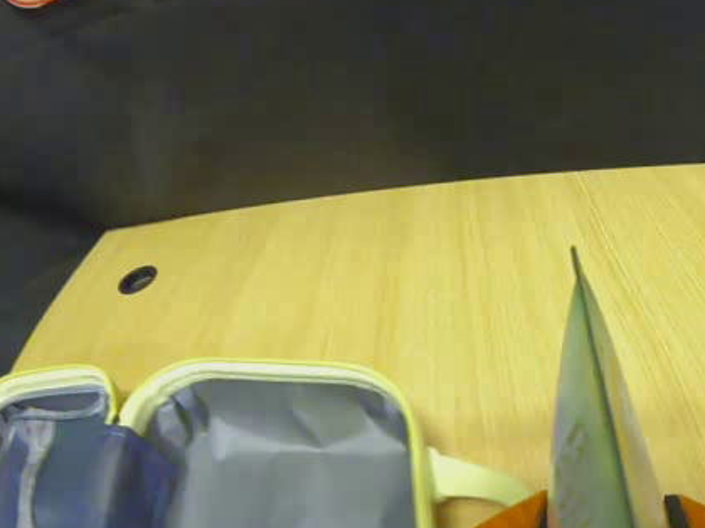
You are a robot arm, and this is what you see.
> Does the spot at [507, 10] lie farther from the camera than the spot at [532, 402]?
Yep.
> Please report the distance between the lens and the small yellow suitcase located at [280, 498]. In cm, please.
36.2 cm.
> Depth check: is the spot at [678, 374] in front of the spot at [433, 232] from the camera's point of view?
Yep.
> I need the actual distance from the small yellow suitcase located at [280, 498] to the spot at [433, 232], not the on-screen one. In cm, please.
36.8 cm.
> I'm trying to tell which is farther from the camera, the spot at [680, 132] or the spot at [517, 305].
The spot at [680, 132].
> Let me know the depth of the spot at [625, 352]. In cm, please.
39.1 cm.
